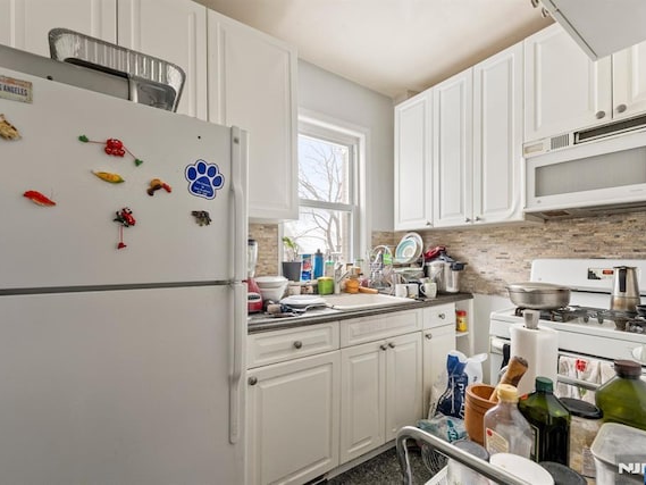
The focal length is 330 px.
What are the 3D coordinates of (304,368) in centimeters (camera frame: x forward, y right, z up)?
(157, -9, -59)

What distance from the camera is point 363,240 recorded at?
2.73 m

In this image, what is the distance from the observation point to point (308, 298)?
191cm

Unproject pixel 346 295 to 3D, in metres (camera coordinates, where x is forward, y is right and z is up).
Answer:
(2.38, 0.17, -0.38)

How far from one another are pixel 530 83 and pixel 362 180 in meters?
1.27

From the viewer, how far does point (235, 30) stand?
1.75 meters

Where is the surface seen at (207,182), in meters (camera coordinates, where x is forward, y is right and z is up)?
(1.11, -0.39, 0.20)

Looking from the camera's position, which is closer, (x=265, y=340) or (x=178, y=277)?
(x=178, y=277)

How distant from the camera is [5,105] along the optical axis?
2.66 ft

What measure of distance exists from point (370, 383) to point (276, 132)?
1.48 m

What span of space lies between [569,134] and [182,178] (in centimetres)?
195

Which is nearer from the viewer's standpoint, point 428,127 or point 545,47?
point 545,47

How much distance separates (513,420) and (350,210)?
7.48 feet

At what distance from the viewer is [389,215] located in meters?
2.92

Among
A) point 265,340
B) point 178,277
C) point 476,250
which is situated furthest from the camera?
point 476,250

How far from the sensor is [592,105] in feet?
5.62

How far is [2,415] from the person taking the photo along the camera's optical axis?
0.79m

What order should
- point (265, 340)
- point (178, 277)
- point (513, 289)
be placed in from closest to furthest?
1. point (178, 277)
2. point (265, 340)
3. point (513, 289)

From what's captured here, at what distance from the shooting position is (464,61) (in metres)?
2.43

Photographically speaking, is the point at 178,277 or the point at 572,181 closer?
the point at 178,277

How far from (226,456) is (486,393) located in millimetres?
905

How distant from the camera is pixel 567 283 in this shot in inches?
77.2

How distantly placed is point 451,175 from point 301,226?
1.13 metres
